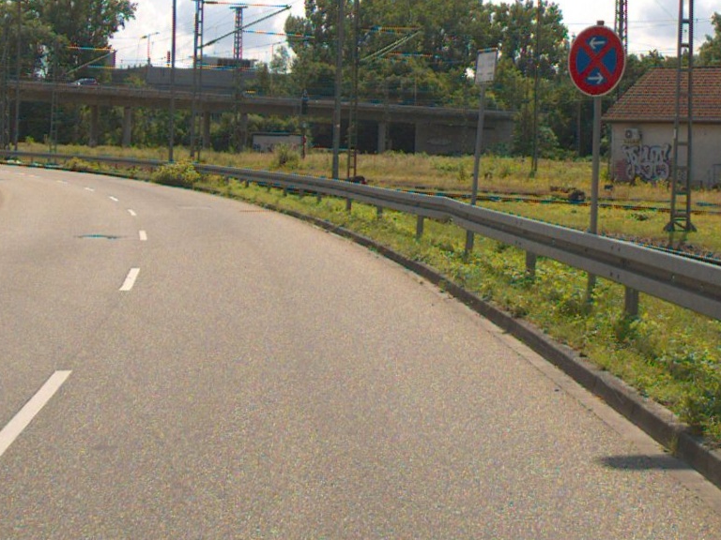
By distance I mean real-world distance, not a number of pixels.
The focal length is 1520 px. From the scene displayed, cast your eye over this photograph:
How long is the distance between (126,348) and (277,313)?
2726mm

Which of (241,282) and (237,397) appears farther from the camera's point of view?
(241,282)

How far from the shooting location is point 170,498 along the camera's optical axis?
6997 millimetres

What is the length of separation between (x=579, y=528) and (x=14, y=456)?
307cm

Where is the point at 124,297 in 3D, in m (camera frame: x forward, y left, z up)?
(16.20, 2.51, -0.28)

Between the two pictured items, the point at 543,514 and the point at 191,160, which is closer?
the point at 543,514

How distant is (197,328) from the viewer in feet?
43.8

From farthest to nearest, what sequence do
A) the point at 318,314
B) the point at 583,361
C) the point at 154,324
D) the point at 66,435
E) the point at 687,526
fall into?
the point at 318,314, the point at 154,324, the point at 583,361, the point at 66,435, the point at 687,526

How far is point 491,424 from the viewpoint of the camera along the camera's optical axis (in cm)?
876

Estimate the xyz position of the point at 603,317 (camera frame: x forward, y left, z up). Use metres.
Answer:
(12.74, -2.03, -0.38)

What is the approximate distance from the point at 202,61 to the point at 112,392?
52433 millimetres

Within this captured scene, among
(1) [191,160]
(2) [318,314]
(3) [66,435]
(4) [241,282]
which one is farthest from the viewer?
(1) [191,160]

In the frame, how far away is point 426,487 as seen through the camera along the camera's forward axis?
714 cm

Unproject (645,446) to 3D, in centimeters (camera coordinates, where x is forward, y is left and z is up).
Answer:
(812, -151, -89)

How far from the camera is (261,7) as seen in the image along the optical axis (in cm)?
6234

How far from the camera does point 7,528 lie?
653cm

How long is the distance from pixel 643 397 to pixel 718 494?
1.88m

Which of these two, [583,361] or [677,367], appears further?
[583,361]

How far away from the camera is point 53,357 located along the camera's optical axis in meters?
11.5

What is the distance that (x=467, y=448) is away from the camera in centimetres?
803

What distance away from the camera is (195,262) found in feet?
69.5

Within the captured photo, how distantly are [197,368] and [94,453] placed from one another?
3.16 m

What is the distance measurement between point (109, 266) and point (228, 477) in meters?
13.3
